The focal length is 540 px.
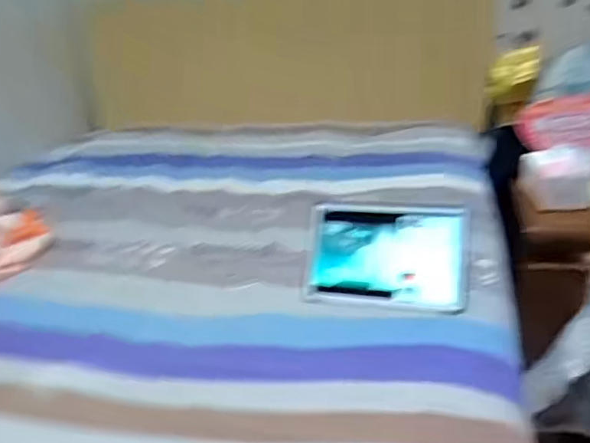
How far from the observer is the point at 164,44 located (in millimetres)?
1129

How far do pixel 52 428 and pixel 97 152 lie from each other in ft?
3.551

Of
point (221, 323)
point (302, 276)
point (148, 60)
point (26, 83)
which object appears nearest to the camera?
point (221, 323)

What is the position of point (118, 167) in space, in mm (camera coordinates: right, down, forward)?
(-477, -146, 1487)

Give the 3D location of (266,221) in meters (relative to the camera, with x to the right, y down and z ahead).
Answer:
(-0.060, -0.001, 1.150)

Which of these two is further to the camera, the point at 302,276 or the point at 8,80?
the point at 8,80

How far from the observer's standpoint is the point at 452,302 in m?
0.809

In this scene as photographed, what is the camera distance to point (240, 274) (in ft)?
3.124

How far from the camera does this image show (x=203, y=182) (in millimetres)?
1367

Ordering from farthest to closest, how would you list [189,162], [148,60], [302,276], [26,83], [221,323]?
[26,83]
[189,162]
[148,60]
[302,276]
[221,323]

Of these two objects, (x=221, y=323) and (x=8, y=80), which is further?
(x=8, y=80)

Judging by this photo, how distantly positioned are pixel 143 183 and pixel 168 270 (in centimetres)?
47.4

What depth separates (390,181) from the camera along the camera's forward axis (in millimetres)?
1246

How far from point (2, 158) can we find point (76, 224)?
37.58 inches

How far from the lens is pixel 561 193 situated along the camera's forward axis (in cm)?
99.1

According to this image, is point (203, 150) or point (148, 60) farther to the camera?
point (203, 150)

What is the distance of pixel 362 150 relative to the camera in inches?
57.73

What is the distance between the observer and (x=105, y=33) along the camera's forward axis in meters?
1.238

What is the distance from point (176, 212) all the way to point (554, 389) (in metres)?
0.810

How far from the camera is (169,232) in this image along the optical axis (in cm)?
112.5

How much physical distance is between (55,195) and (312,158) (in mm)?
630

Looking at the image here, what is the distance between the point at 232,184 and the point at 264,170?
0.103 m

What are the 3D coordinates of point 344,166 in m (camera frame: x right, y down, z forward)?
(0.123, -0.135, 1.340)
